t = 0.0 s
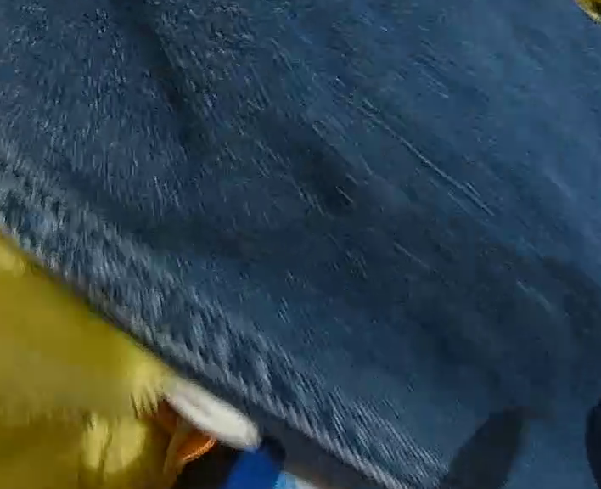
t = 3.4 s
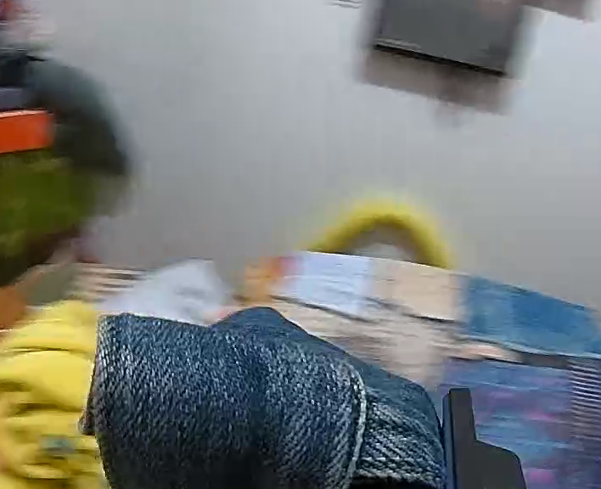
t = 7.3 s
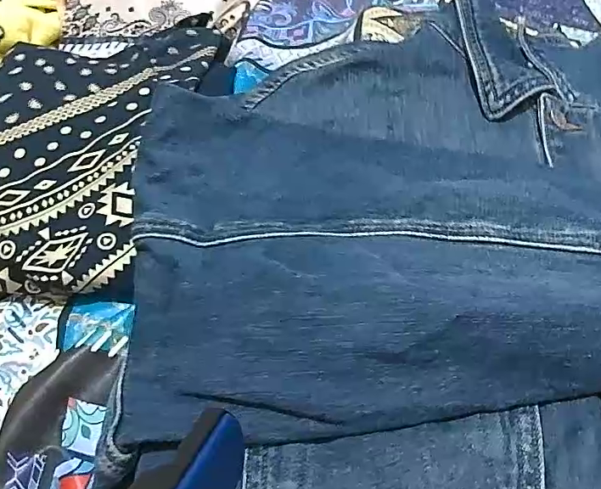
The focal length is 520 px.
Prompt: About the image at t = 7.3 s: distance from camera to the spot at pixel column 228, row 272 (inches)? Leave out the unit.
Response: 9.6

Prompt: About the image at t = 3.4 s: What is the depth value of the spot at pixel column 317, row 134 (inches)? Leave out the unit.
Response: 58.1

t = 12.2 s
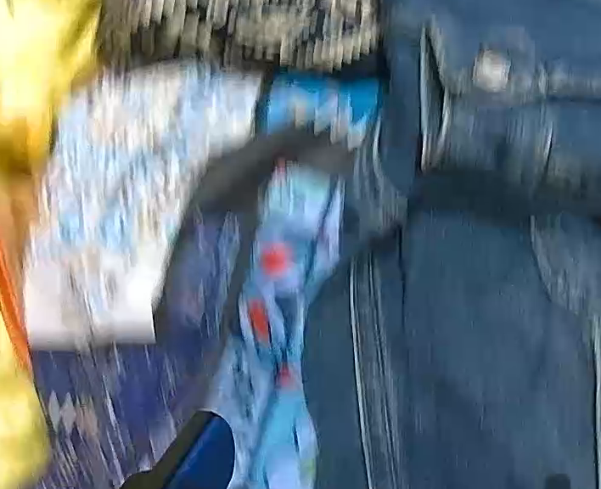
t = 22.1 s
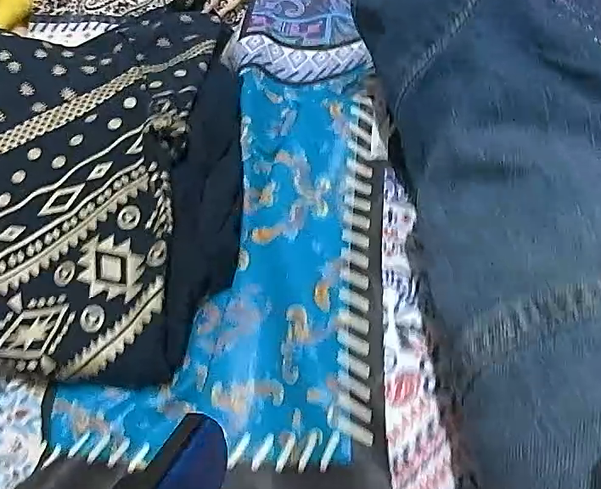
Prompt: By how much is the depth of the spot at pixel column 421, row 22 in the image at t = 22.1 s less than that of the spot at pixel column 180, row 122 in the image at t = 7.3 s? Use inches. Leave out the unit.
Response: 2.8

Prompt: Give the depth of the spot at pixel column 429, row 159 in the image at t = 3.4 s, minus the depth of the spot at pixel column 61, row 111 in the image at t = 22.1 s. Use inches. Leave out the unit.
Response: 44.3

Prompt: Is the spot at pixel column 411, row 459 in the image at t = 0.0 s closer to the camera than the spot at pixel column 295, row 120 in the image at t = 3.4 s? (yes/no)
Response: yes

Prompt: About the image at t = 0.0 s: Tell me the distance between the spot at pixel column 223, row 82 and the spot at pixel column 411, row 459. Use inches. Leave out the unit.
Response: 3.0

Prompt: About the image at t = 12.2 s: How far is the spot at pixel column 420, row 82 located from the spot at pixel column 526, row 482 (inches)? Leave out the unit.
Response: 6.8

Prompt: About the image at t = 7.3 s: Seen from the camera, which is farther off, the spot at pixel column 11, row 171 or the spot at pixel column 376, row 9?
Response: spot at pixel column 376, row 9

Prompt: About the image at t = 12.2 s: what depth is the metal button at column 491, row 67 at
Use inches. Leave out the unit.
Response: 8.6

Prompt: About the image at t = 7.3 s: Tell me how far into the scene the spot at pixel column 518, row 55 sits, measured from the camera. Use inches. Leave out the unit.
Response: 12.4

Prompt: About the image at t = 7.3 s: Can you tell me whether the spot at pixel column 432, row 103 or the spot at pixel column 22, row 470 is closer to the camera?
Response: spot at pixel column 22, row 470

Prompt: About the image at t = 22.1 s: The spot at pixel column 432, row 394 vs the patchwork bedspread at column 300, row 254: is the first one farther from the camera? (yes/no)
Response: no

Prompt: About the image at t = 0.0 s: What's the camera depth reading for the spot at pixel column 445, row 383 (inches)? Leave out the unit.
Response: 3.8

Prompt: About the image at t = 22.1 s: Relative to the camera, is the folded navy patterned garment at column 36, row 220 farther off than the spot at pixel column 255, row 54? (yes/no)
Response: no

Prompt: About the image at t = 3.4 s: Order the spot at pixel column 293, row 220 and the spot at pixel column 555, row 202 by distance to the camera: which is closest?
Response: spot at pixel column 555, row 202

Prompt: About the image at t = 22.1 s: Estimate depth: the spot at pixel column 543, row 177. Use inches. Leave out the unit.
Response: 7.1

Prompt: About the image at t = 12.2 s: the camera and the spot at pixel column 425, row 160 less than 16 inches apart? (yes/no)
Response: yes

